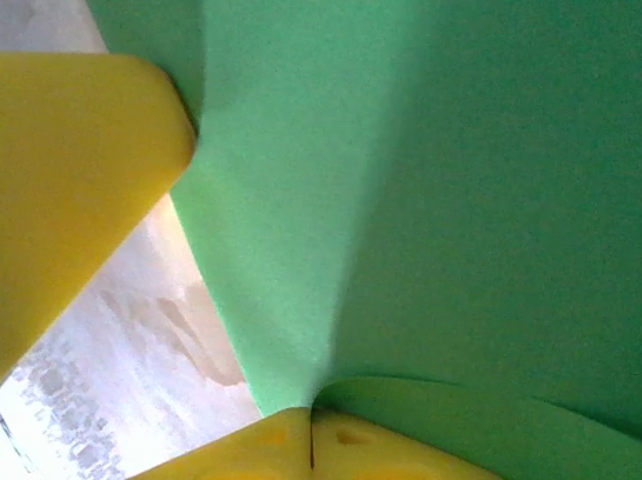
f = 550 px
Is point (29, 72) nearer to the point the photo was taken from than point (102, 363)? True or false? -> True
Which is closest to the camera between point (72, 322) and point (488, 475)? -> Point (488, 475)
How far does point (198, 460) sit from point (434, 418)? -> About 3.2 centimeters
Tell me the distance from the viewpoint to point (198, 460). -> About 7.2 centimeters
